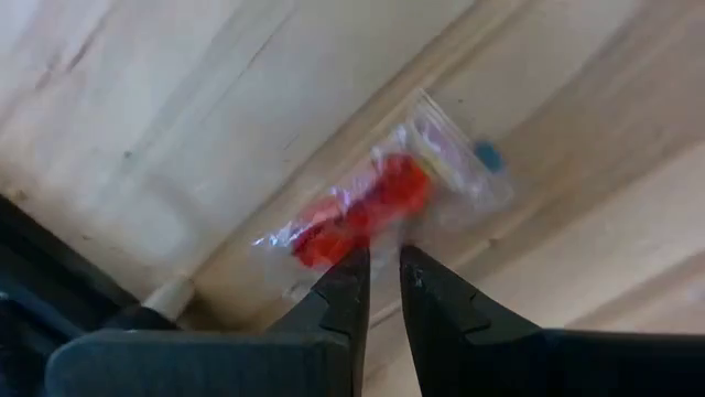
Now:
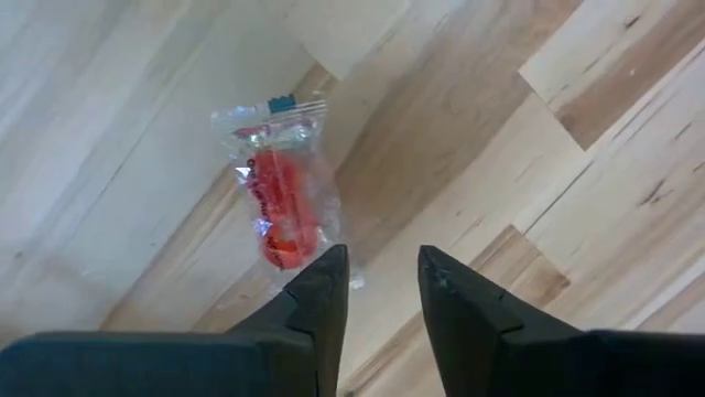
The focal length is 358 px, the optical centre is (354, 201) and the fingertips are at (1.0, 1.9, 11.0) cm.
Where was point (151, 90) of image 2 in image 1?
out of view
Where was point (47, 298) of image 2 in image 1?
[150, 220]
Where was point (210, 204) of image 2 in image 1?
[368, 119]
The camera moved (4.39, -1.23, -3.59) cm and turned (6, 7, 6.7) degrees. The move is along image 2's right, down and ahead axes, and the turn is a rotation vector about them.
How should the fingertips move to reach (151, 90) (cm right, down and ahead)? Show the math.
Match in image 1: out of view, so can't triangulate
Depth ≈ 12.1 cm
Right of the camera = (x − centre x) × depth / focal length = (151 − 354) × 12.1 / 358 = -6.9 cm
Down from the camera = (y − centre y) × depth / focal length = (90 − 201) × 12.1 / 358 = -3.8 cm
From the fingertips = (right, down, depth) − fingertips = (-6.9, -3.8, 12.1) − (1.0, 1.9, 11.0) = (-7.9, -5.7, 1.1) cm
Is that point where the fingertips would close? no
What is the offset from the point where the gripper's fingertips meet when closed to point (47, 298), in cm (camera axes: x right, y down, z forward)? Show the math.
Match in image 1: (150, 220)
Lens distortion: small
With the camera's turn undone = (150, 220) rotated by (-6, -7, -6.7) degrees = (90, 290)
Parallax in x = 90 − 47 = 43 px
Pixels from centre = 90 − 354 = -264 px
Depth = (focal length × move right − pixels from centre × move ahead) / parallax = (358 × 4.39 − (-264) × (-3.59)) / 43 = (1571.62 − 947.76) / 43 = 623.86 / 43 = 14.5 cm
Right of the camera ≈ -12.6 cm
Down from the camera ≈ 4.0 cm
From the fingertips = (right, down, depth) − fingertips = (-12.6, 4.0, 14.5) − (1.0, 1.9, 11.0) = (-13.6, 2.1, 3.5) cm
Is that point where the fingertips would close? no
